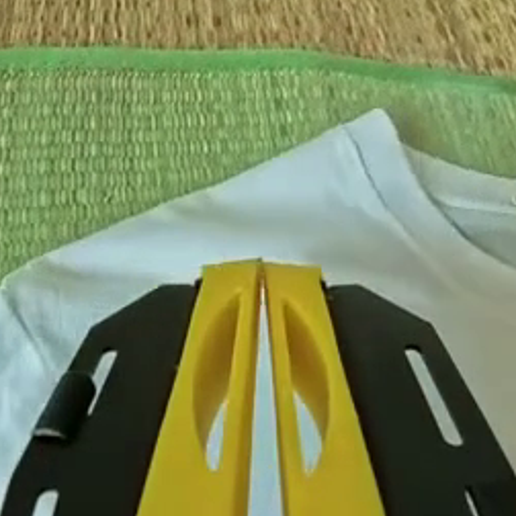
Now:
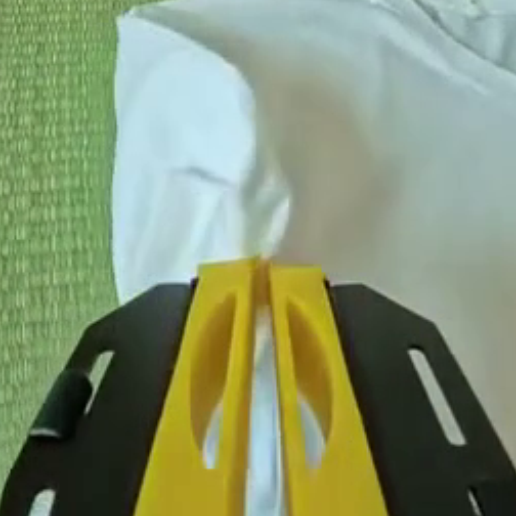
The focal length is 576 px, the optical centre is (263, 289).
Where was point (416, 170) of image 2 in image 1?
hidden
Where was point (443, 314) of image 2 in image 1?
out of view
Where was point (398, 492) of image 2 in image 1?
on the gripper
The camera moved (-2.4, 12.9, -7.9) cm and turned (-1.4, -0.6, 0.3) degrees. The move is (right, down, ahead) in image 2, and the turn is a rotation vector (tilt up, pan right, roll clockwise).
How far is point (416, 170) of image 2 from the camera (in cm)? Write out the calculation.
Same point in image 1: hidden, so can't triangulate
Depth by eye ≈ 30.8 cm
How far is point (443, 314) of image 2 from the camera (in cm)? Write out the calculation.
Same point in image 1: out of view, so can't triangulate
Depth by eye ≈ 27.8 cm
